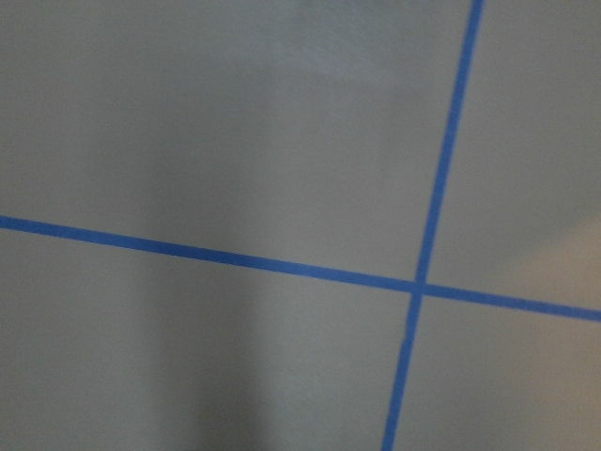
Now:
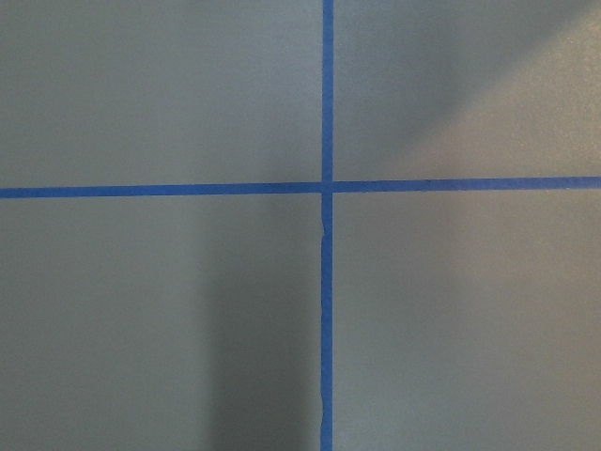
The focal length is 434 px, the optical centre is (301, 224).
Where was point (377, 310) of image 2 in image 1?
[444, 419]
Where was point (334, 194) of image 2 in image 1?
[425, 297]
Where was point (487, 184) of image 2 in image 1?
[576, 313]
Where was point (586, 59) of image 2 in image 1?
out of view
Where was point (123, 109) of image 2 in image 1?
[196, 152]
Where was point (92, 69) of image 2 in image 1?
[160, 92]
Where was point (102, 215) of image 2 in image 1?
[157, 275]
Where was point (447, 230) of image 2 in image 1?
[528, 352]
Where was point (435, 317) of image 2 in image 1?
[497, 432]
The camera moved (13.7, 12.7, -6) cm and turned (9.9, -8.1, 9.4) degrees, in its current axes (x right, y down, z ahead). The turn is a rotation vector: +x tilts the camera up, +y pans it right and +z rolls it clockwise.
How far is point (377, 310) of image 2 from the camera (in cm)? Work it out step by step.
In image 1: (444, 419)
Lens distortion: small
Corrected for the turn = (444, 419) rotated by (-9.9, 8.1, -9.4) degrees = (577, 498)
Disparity in x = 577 − 377 = 200 px
Pixels from centre = 577 − 301 = 276 px
Depth = (focal length × move right − pixels from centre × move ahead) ÷ disparity = (434 × 13.7 − 276 × (-6)) ÷ 200 = (5945.8 − (-1656)) ÷ 200 = 7601.8 ÷ 200 = 38.0 cm
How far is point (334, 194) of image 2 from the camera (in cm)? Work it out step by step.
In image 1: (425, 297)
Lens distortion: small
Corrected for the turn = (425, 297) rotated by (-9.9, 8.1, -9.4) degrees = (520, 354)
Disparity in x = 520 − 334 = 186 px
Pixels from centre = 520 − 301 = 219 px
Depth = (focal length × move right − pixels from centre × move ahead) ÷ disparity = (434 × 13.7 − 219 × (-6)) ÷ 186 = (5945.8 − (-1314)) ÷ 186 = 7259.8 ÷ 186 = 39.0 cm
